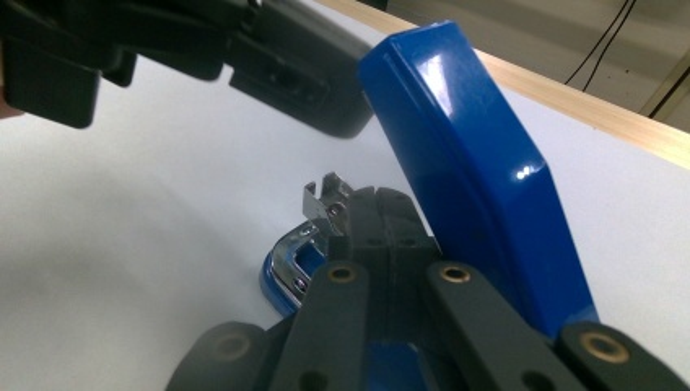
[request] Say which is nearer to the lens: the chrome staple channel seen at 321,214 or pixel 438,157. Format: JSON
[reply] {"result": "pixel 438,157"}
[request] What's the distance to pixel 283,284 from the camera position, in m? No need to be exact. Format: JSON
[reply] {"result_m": 0.13}
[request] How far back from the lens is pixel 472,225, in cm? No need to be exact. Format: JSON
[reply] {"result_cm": 7}
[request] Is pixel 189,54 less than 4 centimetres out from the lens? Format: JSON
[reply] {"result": false}
